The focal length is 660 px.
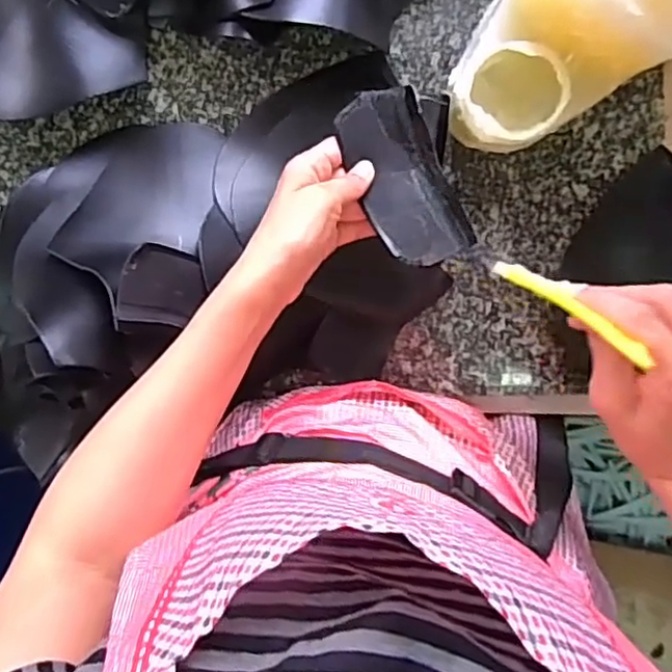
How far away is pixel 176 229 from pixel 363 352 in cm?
18.2

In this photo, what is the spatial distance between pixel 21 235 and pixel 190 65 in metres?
0.197

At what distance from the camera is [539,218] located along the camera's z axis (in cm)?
53.6

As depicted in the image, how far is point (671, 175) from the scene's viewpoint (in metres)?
0.528

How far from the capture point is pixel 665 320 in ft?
1.253

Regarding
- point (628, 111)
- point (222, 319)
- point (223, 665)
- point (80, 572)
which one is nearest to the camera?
point (223, 665)

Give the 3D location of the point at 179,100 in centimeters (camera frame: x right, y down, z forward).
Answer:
(-13.2, -20.0, 51.5)

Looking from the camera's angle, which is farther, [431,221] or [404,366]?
[404,366]

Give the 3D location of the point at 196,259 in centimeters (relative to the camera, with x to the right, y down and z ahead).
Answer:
(-10.5, -5.9, 47.3)

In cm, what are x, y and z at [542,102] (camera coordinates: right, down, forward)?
(14.9, -17.5, 48.8)

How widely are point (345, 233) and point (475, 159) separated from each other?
13.5cm

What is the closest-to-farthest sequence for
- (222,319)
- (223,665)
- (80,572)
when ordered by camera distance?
(223,665)
(80,572)
(222,319)

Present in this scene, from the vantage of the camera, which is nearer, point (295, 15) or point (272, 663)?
point (272, 663)

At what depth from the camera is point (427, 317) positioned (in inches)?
21.76

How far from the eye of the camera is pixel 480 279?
54.6 centimetres

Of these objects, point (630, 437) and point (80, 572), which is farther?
point (630, 437)

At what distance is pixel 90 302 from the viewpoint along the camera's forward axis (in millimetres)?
465

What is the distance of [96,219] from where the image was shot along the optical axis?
19.36 inches

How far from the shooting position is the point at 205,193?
0.506m

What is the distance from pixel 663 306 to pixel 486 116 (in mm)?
179

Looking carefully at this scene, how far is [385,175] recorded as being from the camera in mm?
459

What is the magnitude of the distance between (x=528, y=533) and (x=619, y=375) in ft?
0.349

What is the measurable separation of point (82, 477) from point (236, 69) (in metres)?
0.336
